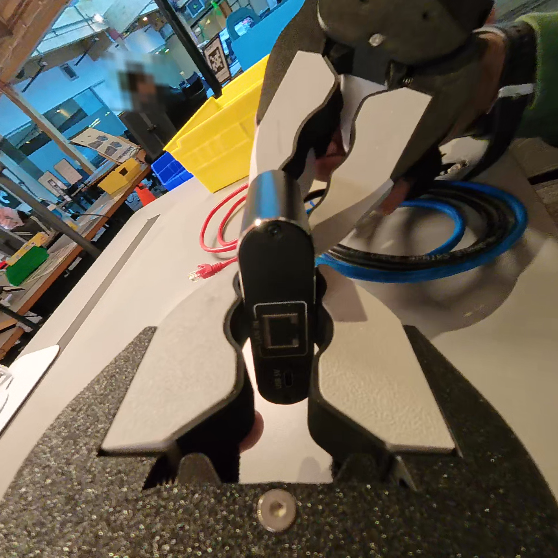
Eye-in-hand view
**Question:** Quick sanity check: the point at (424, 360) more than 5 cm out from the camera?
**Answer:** Yep

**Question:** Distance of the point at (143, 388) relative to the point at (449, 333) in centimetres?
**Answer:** About 15.4 cm

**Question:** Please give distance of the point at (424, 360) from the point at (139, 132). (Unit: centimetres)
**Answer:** About 222.6 cm

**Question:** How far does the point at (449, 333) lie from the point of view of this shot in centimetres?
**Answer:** About 16.7 cm

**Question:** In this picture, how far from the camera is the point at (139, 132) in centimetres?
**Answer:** About 193.3 cm

